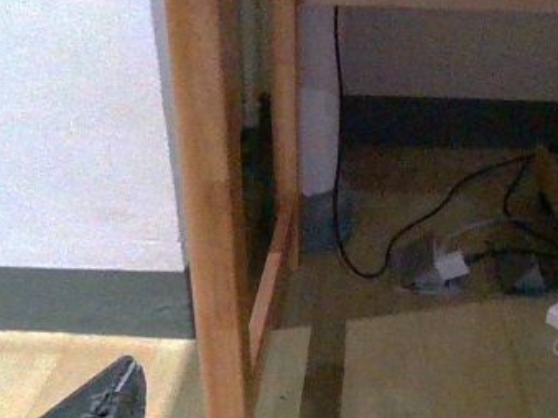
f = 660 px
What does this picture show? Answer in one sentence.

It shows the wooden legs of a piece of furniture standing on a light floor near a wall, with cables and small objects on the floor beneath it.

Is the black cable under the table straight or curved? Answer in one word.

Curved

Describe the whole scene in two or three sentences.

Wooden furniture legs stand on a pale wood-look floor, next to a white wall with a dark grey band along its base. In the shadow behind them, a black cable hangs down and loops across the floor towards some small white and dark objects. Part of a dark object, probably the gripper, shows at the bottom left.

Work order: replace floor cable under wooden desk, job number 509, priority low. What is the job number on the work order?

Job number 509

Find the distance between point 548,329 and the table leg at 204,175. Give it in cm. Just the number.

62.0

